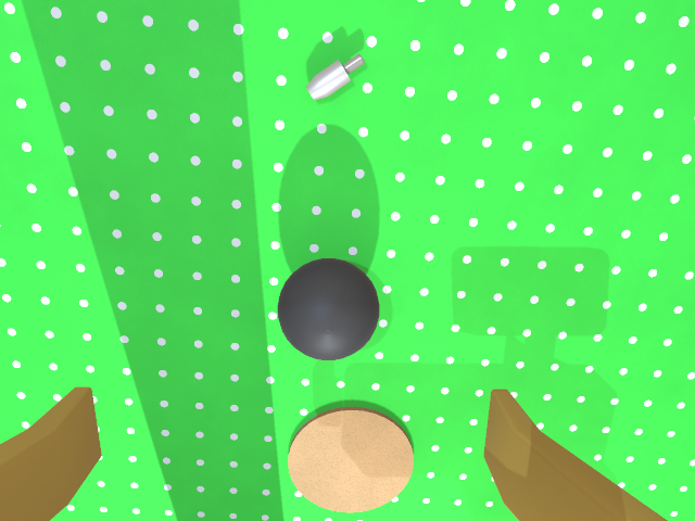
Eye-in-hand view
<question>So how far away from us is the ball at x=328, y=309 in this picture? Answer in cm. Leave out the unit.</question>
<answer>25.0</answer>
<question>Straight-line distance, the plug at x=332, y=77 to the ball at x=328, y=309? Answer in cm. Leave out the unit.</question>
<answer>11.8</answer>
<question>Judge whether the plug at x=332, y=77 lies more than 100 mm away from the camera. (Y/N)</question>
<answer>Y</answer>
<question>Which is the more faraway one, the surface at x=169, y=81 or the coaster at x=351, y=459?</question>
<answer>coaster at x=351, y=459</answer>
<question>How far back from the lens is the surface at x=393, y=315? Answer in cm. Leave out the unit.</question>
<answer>31.2</answer>
